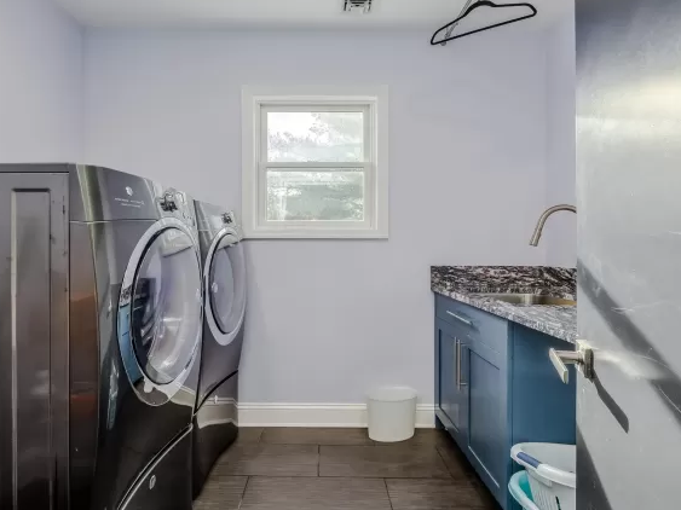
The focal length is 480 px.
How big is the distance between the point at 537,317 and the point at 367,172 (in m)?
1.57

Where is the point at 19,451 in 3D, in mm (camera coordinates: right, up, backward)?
(-792, -485, -1155)

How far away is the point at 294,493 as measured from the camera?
2.06m

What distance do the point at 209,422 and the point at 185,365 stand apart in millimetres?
633

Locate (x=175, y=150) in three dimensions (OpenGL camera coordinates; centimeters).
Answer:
(-99, 63, -282)

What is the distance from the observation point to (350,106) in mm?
2910

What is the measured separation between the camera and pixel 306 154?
2931 mm

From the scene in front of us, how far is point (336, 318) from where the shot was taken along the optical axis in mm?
2872

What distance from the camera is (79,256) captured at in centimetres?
112

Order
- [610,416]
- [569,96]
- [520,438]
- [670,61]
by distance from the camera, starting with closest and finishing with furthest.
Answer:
[670,61] → [610,416] → [520,438] → [569,96]

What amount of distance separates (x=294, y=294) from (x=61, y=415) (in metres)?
1.77

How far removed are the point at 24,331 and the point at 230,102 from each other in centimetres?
202

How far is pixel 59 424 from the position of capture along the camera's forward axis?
1.15 metres

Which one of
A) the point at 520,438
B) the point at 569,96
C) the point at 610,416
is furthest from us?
the point at 569,96

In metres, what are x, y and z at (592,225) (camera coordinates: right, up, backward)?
(0.44, 0.05, -0.86)

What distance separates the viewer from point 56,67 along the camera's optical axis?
249cm

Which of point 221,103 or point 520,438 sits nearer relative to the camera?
point 520,438

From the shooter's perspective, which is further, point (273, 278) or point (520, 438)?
point (273, 278)

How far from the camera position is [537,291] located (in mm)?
2802

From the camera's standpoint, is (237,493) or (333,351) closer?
(237,493)

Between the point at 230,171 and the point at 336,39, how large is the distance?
3.32 ft

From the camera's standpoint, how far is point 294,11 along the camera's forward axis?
8.50ft

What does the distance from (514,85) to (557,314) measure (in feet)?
5.75
